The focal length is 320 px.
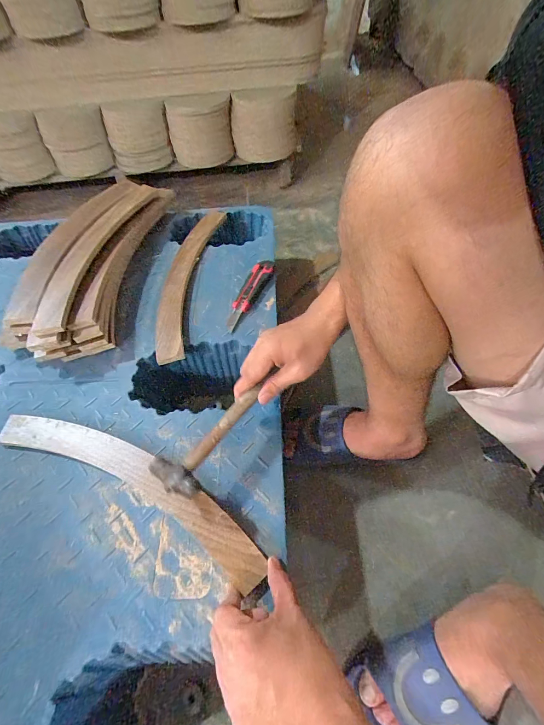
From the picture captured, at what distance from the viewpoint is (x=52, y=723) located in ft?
1.07

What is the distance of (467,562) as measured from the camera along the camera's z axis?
49.3 centimetres

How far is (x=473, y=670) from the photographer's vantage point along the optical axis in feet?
1.23

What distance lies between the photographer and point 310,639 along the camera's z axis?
0.29 meters

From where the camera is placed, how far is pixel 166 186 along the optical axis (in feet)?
3.61

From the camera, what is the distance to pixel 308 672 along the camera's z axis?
268mm

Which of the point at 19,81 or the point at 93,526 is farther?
the point at 19,81

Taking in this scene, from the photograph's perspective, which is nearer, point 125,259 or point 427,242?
point 427,242

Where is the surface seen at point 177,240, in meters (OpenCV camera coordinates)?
(-0.222, -0.285, 0.757)

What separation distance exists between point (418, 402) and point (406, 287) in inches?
8.41

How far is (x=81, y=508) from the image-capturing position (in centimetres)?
43.8

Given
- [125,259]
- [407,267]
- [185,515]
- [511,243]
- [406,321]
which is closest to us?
[511,243]

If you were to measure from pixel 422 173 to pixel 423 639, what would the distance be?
20.79 inches

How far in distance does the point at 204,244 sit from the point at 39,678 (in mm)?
735

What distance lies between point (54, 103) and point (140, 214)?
22.10 inches

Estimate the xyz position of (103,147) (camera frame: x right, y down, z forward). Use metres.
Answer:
(-0.478, -0.611, 0.919)

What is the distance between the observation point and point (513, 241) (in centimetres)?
21.4

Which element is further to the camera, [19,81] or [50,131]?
[50,131]

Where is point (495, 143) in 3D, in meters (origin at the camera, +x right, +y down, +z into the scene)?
(0.131, -0.129, 0.191)

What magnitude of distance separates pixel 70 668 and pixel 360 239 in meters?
0.52

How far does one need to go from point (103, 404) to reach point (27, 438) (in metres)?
0.11

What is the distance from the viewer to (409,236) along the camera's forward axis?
0.23 meters

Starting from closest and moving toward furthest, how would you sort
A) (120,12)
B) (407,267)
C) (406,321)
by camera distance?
(407,267)
(406,321)
(120,12)
